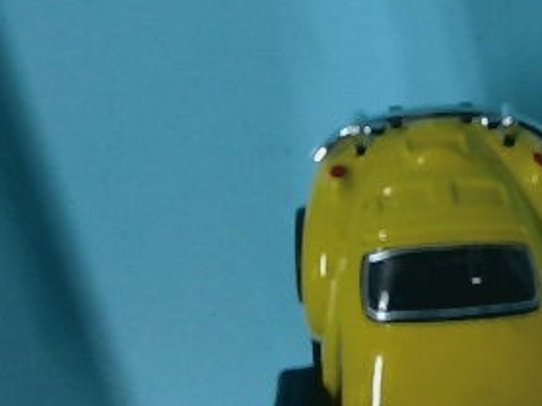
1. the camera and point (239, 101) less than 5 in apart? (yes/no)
No
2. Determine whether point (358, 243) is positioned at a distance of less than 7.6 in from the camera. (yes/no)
Yes
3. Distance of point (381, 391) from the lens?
Approx. 5.2 in
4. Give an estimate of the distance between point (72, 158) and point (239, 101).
Approx. 1.5 in
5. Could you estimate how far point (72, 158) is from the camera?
Approx. 8.0 in
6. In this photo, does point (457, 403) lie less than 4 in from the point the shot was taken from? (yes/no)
No
